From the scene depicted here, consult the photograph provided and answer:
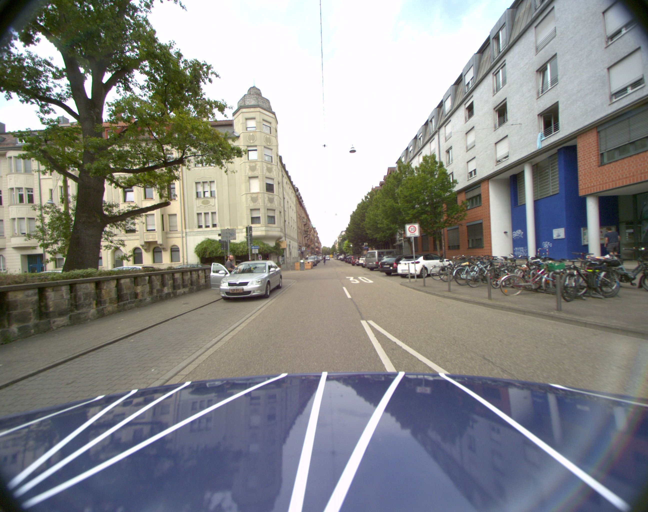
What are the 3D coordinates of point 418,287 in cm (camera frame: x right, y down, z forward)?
(411, 128, 1004)

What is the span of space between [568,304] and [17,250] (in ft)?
155

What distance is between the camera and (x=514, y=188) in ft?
59.2

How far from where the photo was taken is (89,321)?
589 centimetres

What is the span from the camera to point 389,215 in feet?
91.6

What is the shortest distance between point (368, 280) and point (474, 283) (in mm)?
6458

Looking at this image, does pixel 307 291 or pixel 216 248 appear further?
pixel 216 248

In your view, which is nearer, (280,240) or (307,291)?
(307,291)

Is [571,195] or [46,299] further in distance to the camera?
[571,195]

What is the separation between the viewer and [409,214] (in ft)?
73.9

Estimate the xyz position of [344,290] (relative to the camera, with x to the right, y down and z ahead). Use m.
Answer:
(0.90, 1.50, 10.58)

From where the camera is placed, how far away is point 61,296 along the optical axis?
531cm

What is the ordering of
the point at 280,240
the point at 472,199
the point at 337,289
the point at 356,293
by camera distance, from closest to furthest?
the point at 356,293
the point at 337,289
the point at 472,199
the point at 280,240

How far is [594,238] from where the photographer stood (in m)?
11.9

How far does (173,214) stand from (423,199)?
27.0 metres

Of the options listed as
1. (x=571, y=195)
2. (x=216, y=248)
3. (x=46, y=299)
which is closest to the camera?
(x=46, y=299)

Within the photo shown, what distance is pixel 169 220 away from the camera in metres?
26.6

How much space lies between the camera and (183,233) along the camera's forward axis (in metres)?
26.5

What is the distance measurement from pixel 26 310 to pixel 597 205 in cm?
2367

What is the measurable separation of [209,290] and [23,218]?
32.9 meters

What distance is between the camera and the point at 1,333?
4.37 meters

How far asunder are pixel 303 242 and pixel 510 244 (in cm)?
4521

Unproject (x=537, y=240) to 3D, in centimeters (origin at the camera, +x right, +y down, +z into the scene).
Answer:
(1470, -127, 1573)
